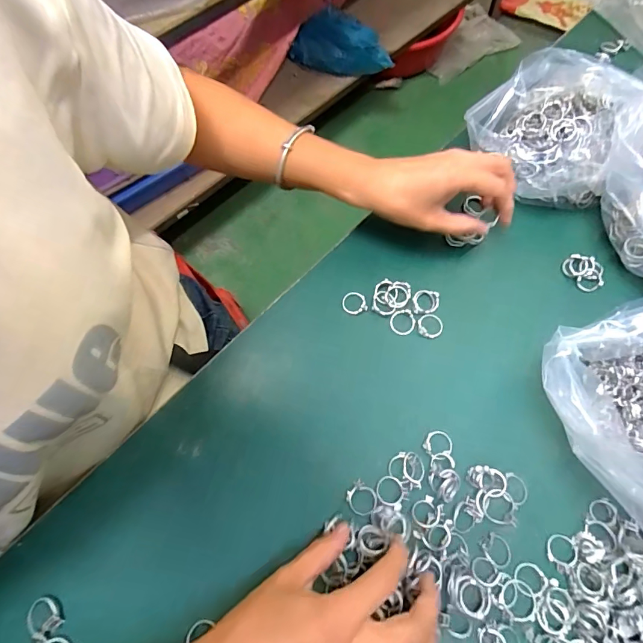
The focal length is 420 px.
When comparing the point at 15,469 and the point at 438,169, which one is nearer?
the point at 15,469

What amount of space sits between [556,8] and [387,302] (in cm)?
168.3

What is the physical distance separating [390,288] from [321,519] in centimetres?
19.3

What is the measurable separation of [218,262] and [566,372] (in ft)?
3.362

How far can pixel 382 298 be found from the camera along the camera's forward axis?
0.371m

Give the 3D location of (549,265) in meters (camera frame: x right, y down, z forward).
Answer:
(0.216, -0.054, 0.386)

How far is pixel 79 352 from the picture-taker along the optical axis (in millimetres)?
225

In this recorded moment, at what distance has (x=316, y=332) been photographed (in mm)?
371

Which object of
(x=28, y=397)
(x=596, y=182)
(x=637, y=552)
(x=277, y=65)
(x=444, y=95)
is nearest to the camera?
(x=28, y=397)

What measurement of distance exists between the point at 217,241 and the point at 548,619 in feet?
3.627

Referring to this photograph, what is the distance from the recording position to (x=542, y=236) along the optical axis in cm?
39.5

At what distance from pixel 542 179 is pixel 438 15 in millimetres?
1186

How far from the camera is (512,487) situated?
1.073 feet

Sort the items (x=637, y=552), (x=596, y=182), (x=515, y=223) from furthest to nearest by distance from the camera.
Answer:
(x=515, y=223) > (x=596, y=182) > (x=637, y=552)

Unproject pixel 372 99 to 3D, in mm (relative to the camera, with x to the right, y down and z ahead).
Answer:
(178, -769, 1373)

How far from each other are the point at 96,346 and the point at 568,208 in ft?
1.376

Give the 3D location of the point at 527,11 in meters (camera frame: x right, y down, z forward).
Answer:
(0.726, -1.094, 1.365)

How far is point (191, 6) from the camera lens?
699 mm

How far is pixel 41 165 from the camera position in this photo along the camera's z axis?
7.39 inches

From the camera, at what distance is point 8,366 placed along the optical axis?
0.647ft

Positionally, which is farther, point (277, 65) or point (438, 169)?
point (277, 65)

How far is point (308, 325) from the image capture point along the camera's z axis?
14.67 inches
